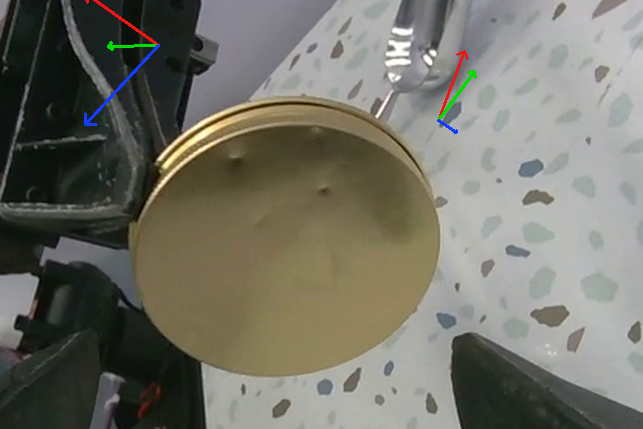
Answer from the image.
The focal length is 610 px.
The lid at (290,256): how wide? About 7.9cm.
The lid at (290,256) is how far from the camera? Roughly 15.9cm.
